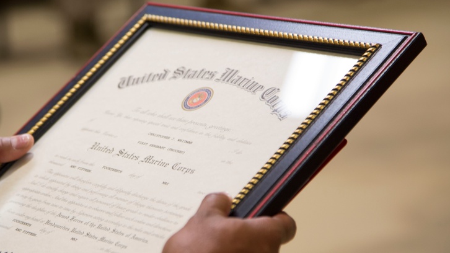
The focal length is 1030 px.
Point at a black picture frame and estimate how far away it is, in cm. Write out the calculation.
Pixel: (271, 31)
Edges: (20, 131), (407, 66)
Size in pixels = sqrt((407 - 20)**2 + (131 - 66)**2) = 392 px
Actual size ~ 27.7 cm
Distance = focal length * actual size / size in pixels = 1030 * 27.7 / 392 = 72.8 cm
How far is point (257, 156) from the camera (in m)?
0.714
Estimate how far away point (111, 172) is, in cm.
76.5
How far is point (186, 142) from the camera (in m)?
0.753
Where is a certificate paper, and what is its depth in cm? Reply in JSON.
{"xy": [139, 170], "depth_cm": 75.5}
